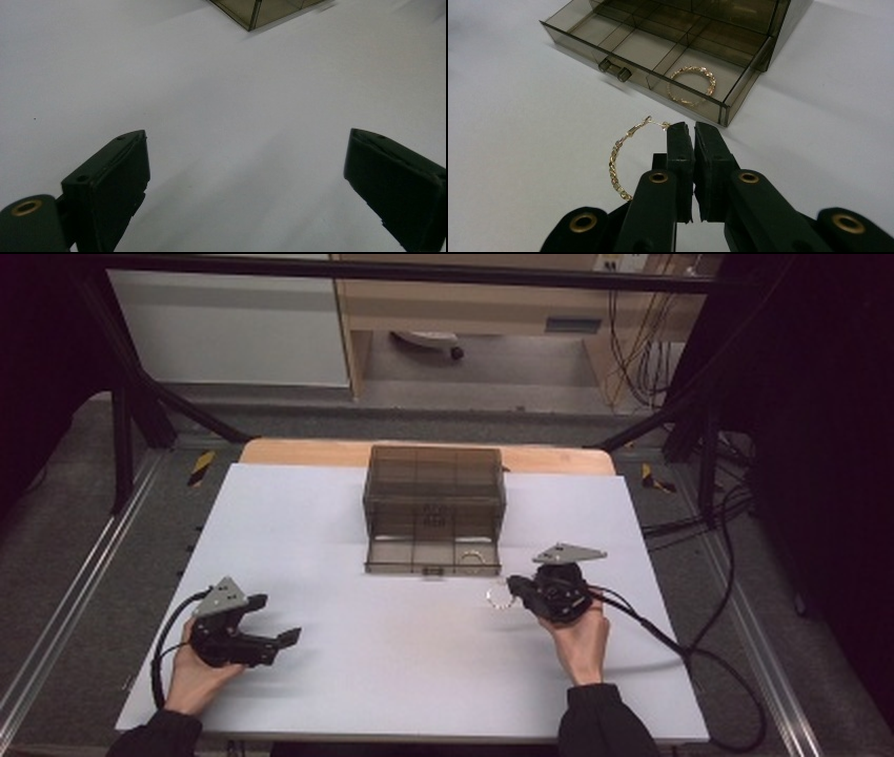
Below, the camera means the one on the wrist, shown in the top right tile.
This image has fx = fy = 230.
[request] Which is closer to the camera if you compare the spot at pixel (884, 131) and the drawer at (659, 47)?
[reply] The spot at pixel (884, 131).
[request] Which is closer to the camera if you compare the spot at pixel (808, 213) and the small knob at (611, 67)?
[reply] The spot at pixel (808, 213).
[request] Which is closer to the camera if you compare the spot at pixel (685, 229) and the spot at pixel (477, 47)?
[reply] The spot at pixel (685, 229).
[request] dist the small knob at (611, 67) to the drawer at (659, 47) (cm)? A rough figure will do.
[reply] 6 centimetres.
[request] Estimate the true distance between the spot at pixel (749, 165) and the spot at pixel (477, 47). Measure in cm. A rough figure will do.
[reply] 35 centimetres.
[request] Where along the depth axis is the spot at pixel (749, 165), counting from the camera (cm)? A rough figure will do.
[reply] 17 centimetres.
